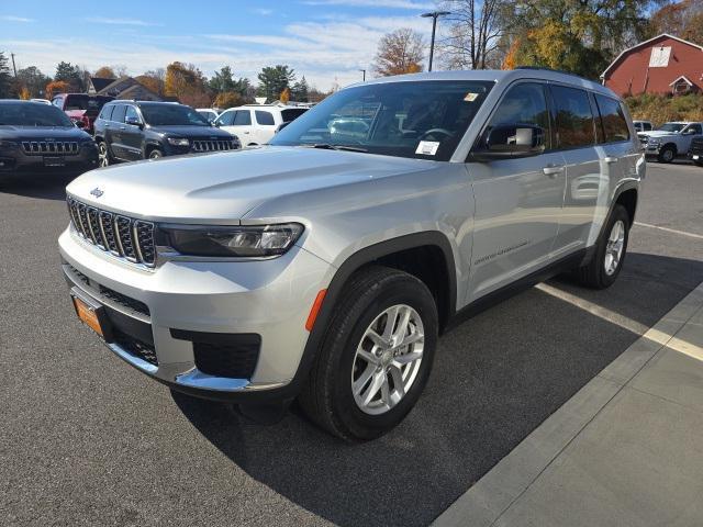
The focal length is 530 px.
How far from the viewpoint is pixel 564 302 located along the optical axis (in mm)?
4664

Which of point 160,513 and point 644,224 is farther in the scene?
point 644,224

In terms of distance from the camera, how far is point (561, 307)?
4.54 meters

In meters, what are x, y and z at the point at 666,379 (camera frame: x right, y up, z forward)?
(1.97, -0.73, 3.33)

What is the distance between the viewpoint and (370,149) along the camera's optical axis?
3.15 m

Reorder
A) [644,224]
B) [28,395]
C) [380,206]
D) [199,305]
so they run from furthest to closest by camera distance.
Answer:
[644,224], [28,395], [380,206], [199,305]

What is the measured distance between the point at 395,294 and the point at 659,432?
1599mm

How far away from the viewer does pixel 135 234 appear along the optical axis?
2.25 m

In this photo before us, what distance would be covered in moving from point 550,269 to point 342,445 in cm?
225

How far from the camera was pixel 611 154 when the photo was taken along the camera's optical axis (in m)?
4.60

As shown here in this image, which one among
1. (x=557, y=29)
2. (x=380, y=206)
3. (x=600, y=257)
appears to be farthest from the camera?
(x=557, y=29)

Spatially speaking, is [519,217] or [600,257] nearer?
[519,217]

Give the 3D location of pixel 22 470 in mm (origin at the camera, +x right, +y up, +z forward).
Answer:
(-1466, -923, 2365)

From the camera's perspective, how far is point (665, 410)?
117 inches

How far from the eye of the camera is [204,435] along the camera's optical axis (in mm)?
2660

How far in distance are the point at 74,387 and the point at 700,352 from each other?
4.11 metres

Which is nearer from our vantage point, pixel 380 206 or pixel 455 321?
pixel 380 206

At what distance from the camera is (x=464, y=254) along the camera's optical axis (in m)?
2.92

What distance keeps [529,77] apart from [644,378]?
2.10m

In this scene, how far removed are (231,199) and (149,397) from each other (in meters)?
1.46

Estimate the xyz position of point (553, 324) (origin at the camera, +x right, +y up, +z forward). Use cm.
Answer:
(159, -48, 418)

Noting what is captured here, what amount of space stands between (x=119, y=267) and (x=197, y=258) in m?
0.50

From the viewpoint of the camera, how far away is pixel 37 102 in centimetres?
1084
